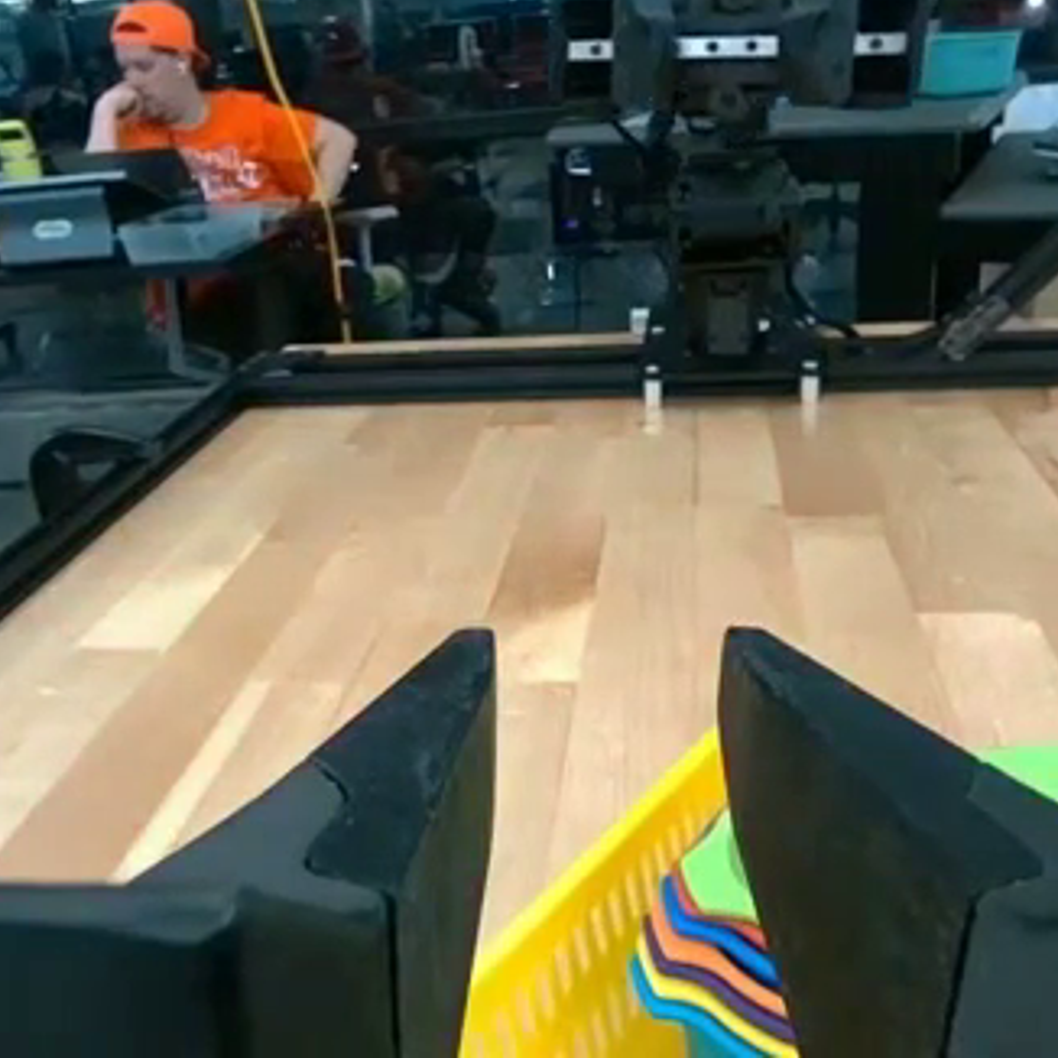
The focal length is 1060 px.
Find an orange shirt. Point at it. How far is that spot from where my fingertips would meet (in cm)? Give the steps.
Where the fingertips would meet: at (602, 670), depth ≈ 11.0 cm
Orange shirt: at (248, 160), depth ≈ 266.7 cm
Ahead = object depth - fingertip depth = 266.7 - 11.0 = 255.7 cm
Right of the fingertips ≈ -66.3 cm
Down from the fingertips ≈ -84.7 cm
Total distance = sqrt(ahead^2 + right^2 + down^2) = sqrt(255.7^2 + (-66.3)^2 + (-84.7)^2) = 277.4 cm
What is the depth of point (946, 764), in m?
0.07
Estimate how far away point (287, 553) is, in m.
0.57
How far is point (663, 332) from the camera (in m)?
0.78
